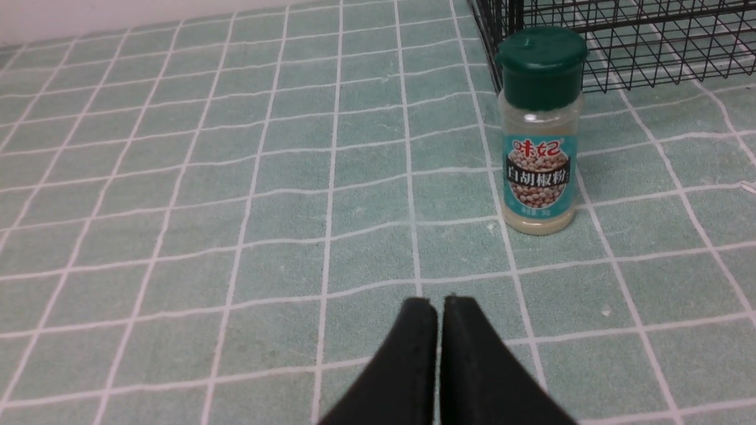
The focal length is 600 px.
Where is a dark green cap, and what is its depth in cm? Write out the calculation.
Pixel: (540, 56)
Opposite edges: (502, 68), (582, 68)
Span in the image = 582 - 502 = 80 px
Real span ~ 3.3 cm
Depth = focal length * real span / span in the image = 600 * 3.3 / 80 = 24.8 cm
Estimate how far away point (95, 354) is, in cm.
27.9
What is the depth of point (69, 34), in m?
0.538
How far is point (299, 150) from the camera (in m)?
0.381
